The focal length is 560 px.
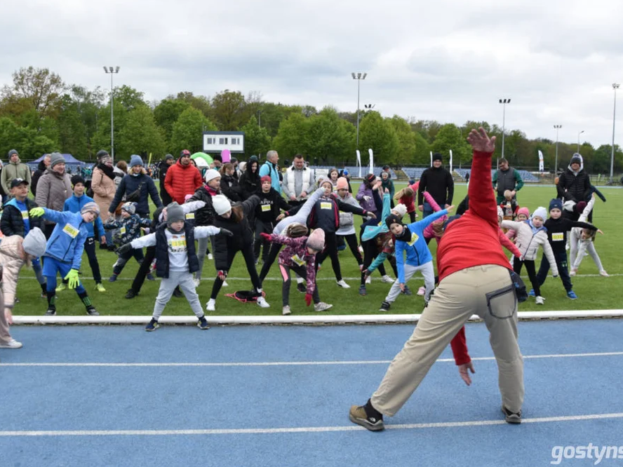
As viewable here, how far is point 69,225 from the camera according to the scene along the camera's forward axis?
8.17 meters

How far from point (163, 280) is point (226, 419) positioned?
3036 millimetres

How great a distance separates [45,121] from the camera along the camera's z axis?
67958 millimetres

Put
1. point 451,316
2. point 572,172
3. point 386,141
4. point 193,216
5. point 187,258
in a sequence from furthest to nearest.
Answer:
point 386,141
point 572,172
point 193,216
point 187,258
point 451,316

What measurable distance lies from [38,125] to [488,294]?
76.4m

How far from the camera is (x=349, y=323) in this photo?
815 cm

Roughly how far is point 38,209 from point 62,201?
294 cm

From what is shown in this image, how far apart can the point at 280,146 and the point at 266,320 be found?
68.6m

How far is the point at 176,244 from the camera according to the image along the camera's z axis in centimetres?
763

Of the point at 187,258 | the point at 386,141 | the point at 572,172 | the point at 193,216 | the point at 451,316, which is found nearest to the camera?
the point at 451,316

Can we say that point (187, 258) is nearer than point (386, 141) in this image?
Yes

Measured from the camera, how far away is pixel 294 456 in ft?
14.9

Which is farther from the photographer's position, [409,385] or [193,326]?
[193,326]

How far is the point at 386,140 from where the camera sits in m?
76.2

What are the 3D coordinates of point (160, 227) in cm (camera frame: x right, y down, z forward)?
(-204, -8, 760)

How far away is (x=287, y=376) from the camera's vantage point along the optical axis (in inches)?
244

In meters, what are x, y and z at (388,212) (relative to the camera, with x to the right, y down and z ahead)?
(1.77, -0.49, 12.91)

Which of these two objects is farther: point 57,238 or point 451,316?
point 57,238

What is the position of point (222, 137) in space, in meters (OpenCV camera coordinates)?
(-10.26, -11.08, 64.43)

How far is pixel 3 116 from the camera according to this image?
229ft

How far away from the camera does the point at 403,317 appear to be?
8212 mm

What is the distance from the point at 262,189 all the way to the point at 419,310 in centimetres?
373

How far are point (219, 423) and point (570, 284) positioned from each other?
701 centimetres
